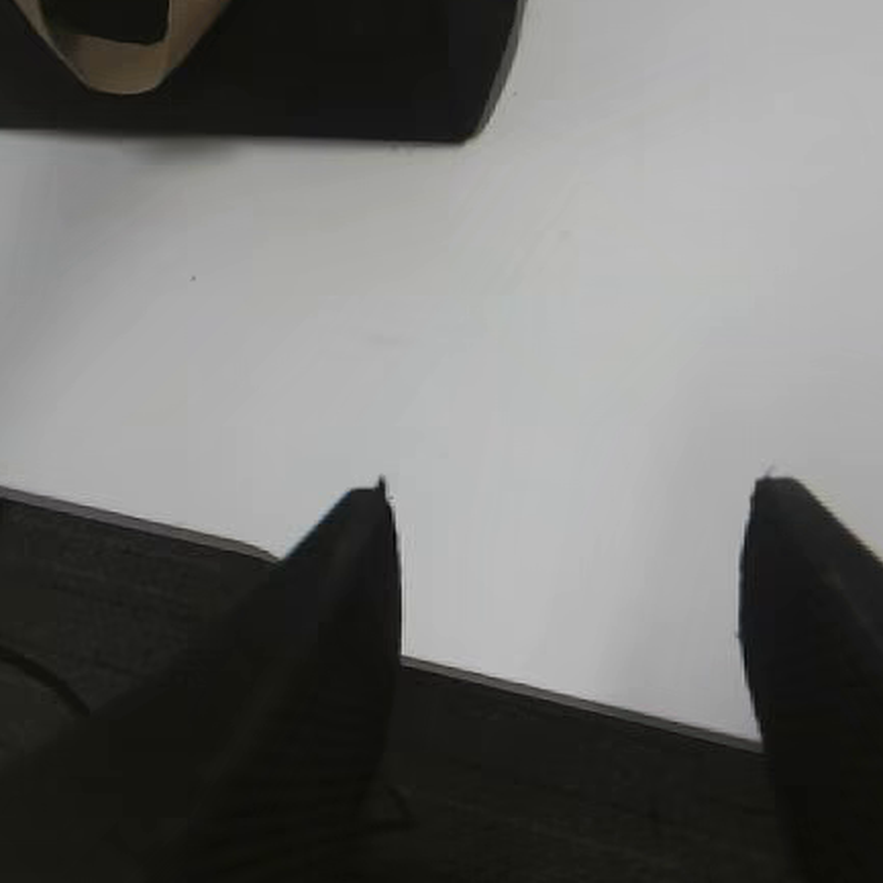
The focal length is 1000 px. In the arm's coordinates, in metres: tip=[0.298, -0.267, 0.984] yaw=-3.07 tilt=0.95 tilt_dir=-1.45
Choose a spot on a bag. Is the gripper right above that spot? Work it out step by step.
Bag: pixel (317, 27)
Where the gripper would land: (610, 781)
Error right in the picture ≈ -0.100 m
Error up in the picture ≈ 0.259 m
Picture right, in the arm's axes = (cos(yaw), sin(yaw)) = (cos(-3.07), sin(-3.07)) = (-0.997, -0.072)
Picture up, in the arm's axes = (-sin(yaw), cos(yaw)) = (0.072, -0.997)
Move = error right × picture right + error up × picture up = -0.100 × (-0.997, -0.072) + 0.259 × (0.072, -0.997) = (0.118, -0.251) m
Goal = tip + move = (0.298, -0.267) + (0.118, -0.251) = (0.416, -0.518) m
Length of the move = √(0.118² + (-0.251)²) = 0.277 m
Lined up (within 0.02 m)? 0.277 ≥ 0.02, so no
